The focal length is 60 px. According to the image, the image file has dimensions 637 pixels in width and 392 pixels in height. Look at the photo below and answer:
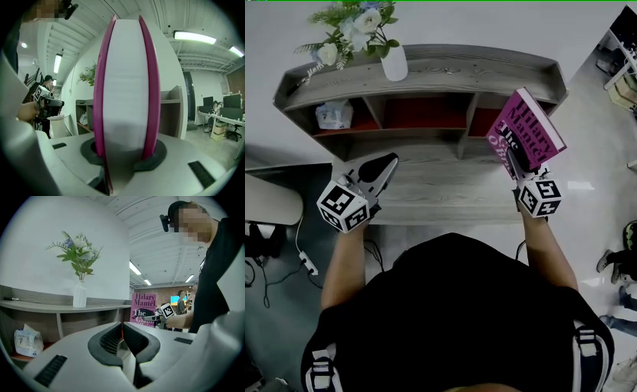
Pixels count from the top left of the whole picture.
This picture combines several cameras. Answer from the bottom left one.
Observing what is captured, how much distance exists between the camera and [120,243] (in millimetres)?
622

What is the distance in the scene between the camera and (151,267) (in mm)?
2425

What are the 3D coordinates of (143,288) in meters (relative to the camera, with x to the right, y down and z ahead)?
(1.595, -0.430, 4.265)

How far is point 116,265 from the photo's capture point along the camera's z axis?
54.9 cm

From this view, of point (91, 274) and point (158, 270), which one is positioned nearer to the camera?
point (91, 274)

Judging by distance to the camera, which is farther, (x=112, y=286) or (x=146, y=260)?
(x=146, y=260)

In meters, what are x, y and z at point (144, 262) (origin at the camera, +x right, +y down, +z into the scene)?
(0.910, -1.305, 2.093)

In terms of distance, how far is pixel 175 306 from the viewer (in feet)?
9.701

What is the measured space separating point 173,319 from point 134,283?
3.880m

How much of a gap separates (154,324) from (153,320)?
0.058m

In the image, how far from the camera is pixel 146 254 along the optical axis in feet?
5.622

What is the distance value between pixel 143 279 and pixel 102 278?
3347 mm

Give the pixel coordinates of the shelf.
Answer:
(57,307)

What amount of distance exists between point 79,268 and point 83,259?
1.59 inches

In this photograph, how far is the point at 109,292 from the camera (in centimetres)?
47.3

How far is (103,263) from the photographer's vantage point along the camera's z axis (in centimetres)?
43.0

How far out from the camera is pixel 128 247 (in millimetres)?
767

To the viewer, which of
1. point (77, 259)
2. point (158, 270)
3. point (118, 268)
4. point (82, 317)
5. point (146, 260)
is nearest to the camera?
point (77, 259)
